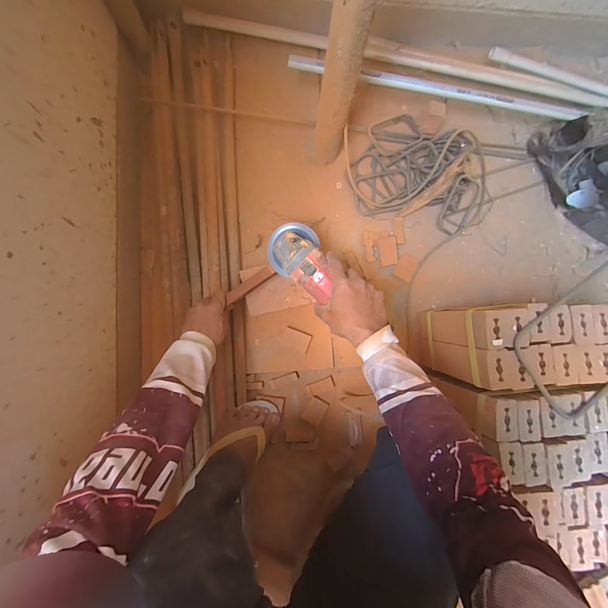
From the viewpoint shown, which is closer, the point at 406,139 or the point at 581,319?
the point at 581,319

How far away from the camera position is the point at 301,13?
2.035ft

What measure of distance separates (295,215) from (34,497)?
24.68 inches

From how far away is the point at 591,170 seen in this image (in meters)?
0.72

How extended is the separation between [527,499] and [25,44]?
0.94m

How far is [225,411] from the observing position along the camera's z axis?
584 mm

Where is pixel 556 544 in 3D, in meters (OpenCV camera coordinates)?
(0.396, 0.377, 0.442)

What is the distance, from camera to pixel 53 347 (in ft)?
1.24

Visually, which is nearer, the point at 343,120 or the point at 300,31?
the point at 343,120

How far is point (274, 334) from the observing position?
64.4cm

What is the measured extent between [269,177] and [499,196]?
0.57 meters

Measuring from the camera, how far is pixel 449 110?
29.42 inches

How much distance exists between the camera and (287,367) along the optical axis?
0.63 meters

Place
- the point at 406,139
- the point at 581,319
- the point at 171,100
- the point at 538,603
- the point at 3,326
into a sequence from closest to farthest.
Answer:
the point at 538,603
the point at 3,326
the point at 581,319
the point at 171,100
the point at 406,139

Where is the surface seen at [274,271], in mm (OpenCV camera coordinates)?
(-56, -63, 538)

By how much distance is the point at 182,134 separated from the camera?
23.68 inches

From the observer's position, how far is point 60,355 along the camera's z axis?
1.280ft

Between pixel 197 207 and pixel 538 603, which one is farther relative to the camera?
pixel 197 207

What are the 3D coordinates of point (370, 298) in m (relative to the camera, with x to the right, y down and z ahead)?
(0.099, -0.009, 0.421)

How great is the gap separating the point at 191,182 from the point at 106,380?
0.43 meters

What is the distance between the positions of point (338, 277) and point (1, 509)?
1.540 ft

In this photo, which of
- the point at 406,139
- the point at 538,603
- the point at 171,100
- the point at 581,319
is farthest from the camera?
the point at 406,139

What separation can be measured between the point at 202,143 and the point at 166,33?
256 mm
